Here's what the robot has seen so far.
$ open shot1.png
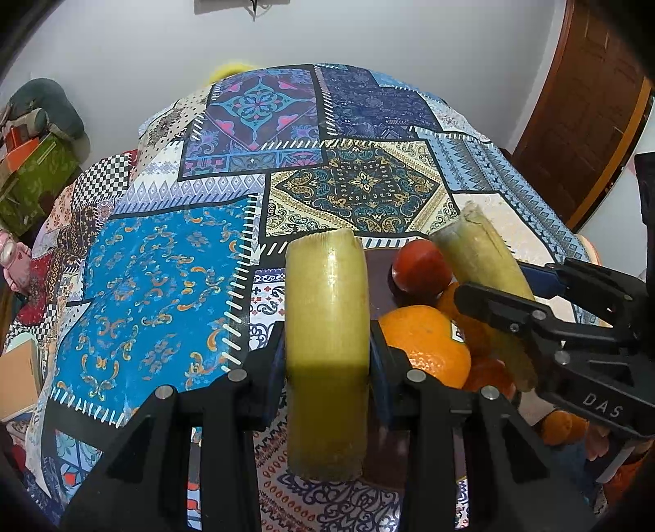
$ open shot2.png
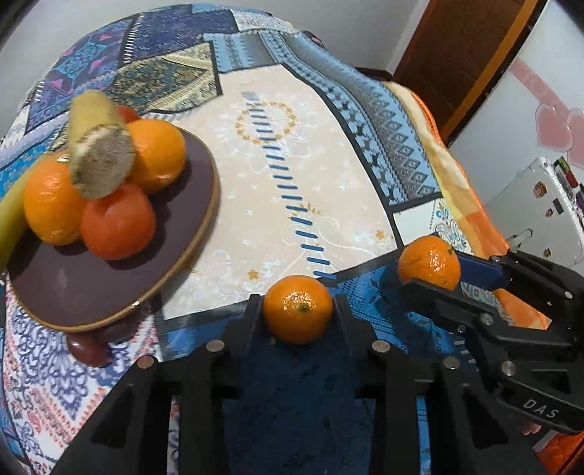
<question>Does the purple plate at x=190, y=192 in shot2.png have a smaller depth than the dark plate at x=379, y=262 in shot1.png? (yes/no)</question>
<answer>Yes.</answer>
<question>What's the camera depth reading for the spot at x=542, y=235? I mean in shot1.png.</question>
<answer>23.6 centimeters.</answer>
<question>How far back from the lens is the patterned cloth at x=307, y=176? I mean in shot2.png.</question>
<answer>17.4 centimeters.</answer>
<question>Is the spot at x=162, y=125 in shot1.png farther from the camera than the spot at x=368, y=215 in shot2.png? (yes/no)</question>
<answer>Yes.</answer>
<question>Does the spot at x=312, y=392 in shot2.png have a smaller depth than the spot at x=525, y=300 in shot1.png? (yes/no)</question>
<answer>No.</answer>
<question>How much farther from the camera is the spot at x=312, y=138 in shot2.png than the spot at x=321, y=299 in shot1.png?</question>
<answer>9.2 centimeters.</answer>
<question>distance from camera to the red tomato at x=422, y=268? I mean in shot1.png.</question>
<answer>17.5 centimeters.</answer>
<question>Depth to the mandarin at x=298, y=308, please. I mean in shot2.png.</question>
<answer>10.1 centimeters.</answer>
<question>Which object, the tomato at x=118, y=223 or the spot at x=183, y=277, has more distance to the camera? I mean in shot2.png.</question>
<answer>The spot at x=183, y=277.</answer>
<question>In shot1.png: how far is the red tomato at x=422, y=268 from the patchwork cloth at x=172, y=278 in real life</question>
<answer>20.8 centimeters.</answer>
